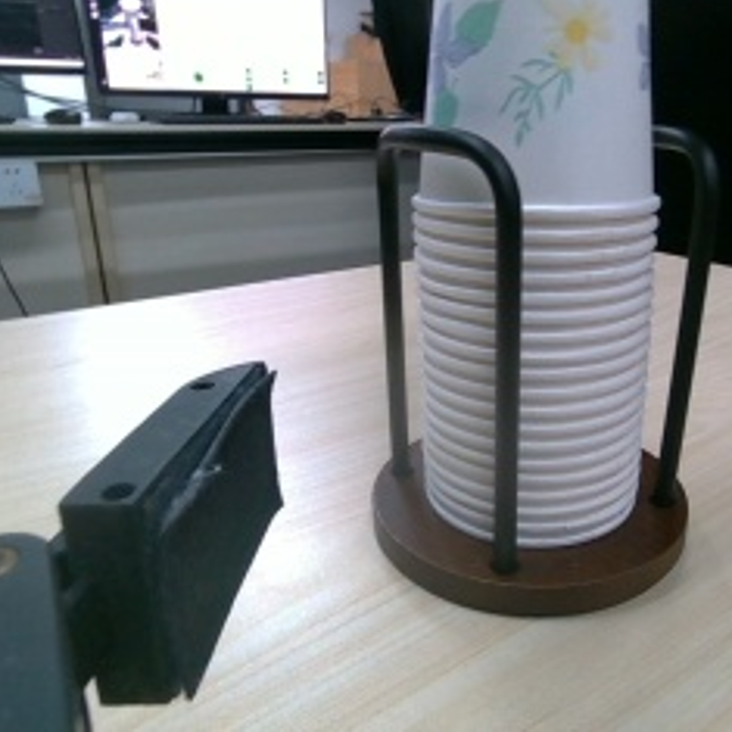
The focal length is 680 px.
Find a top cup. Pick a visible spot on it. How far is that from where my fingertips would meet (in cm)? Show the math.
Where the fingertips would meet: at (513, 403), depth ≈ 11.4 cm
Top cup: at (540, 70), depth ≈ 16.3 cm
Forward = object depth − fingertip depth = 16.3 − 11.4 = 4.9 cm
Right of the fingertips ≈ 1.1 cm
Down from the fingertips ≈ -7.7 cm
Total distance = √(forward² + right² + down²) = √(4.9² + 1.1² + (-7.7)²) = 9.2 cm
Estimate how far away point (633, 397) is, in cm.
20.1
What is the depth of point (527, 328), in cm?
18.0
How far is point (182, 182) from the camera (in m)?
1.518
